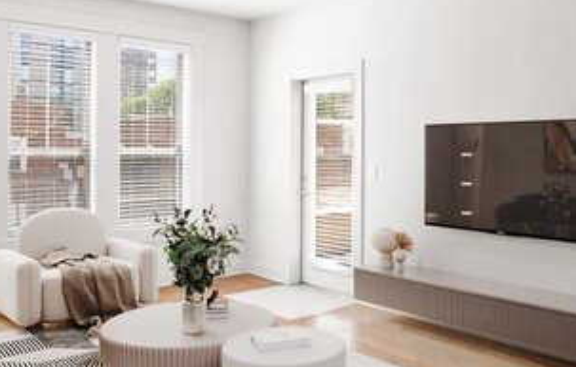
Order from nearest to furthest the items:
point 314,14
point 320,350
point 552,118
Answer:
point 320,350, point 552,118, point 314,14

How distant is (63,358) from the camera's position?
433 centimetres

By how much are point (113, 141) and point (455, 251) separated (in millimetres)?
3354

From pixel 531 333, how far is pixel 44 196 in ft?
14.0

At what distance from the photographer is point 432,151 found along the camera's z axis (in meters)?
5.06

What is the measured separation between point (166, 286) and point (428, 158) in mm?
2975

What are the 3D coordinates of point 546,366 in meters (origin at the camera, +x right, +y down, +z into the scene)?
(1.62, 1.14, 4.00)

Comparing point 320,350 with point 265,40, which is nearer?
point 320,350

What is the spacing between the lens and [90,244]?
5.63 m

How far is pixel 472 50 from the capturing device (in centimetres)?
479

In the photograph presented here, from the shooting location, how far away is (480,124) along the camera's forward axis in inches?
183

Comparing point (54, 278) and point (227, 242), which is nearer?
point (227, 242)

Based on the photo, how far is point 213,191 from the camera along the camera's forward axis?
6989 mm

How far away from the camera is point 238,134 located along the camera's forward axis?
7.18 metres

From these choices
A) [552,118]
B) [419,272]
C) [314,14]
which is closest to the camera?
[552,118]

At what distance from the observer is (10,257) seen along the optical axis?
513 centimetres

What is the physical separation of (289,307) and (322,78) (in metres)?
2.21

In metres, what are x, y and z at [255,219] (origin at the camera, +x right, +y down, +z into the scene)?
(-0.33, 0.38, 7.17)

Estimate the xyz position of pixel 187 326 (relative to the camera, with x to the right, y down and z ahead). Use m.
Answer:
(-0.52, 0.75, 3.56)

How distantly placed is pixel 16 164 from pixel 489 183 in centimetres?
399

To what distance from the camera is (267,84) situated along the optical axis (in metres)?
6.93

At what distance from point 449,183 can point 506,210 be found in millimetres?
556

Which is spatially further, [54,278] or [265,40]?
[265,40]
